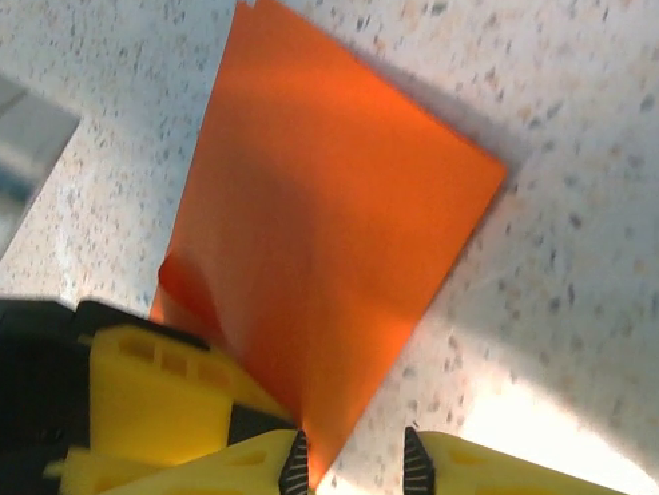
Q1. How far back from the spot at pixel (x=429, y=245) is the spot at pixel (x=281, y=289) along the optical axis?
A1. about 3.5 centimeters

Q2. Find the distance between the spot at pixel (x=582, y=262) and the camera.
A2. about 9.6 centimeters

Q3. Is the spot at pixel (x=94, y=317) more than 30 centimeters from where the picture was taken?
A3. nope

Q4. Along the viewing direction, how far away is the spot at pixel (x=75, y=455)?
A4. about 10.3 centimeters

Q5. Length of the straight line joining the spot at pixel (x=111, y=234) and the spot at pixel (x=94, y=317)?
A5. about 8.5 centimeters

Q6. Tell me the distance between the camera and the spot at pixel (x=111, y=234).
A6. about 22.0 centimeters

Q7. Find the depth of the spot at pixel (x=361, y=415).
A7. about 13.7 centimeters

